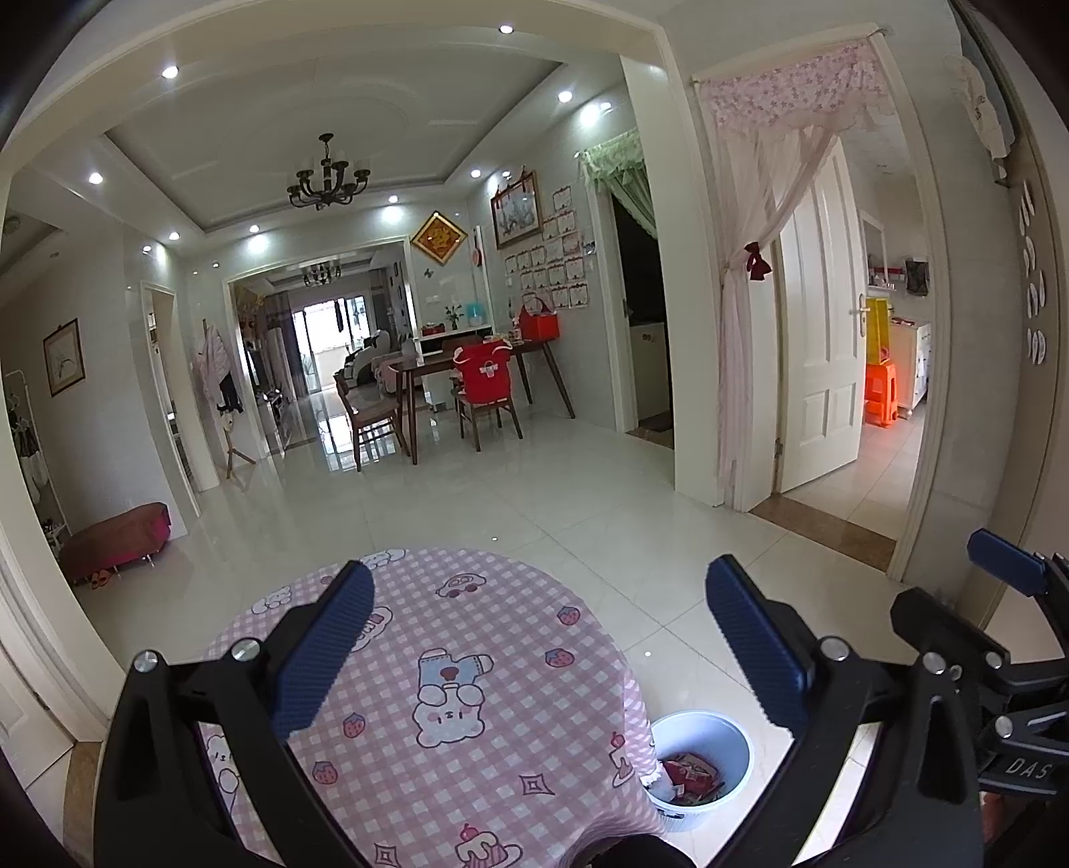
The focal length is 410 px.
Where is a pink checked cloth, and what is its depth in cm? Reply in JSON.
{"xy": [480, 730], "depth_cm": 31.0}
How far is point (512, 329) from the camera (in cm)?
407.8
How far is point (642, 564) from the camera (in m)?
1.574
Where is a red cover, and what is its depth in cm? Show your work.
Location: (480, 362)
Edge pixels: (480, 343), (489, 402)
Size in pixels = √((489 − 480)² + (402 − 343)²) = 60 px
True size ≈ 43.7 cm
Distance = focal length × true size ÷ size in pixels = 410 × 43.7 ÷ 60 = 298.6 cm
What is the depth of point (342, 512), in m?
2.373
